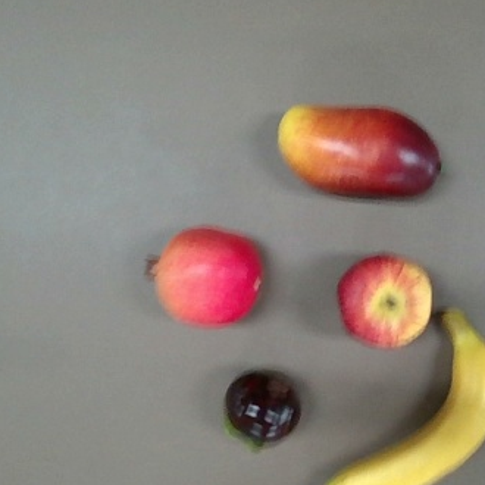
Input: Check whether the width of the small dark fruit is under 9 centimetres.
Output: Yes.
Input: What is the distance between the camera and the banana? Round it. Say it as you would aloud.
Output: Forty-five centimetres.
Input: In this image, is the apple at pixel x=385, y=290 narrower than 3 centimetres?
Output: No.
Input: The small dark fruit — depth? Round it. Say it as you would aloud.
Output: Forty-three centimetres.
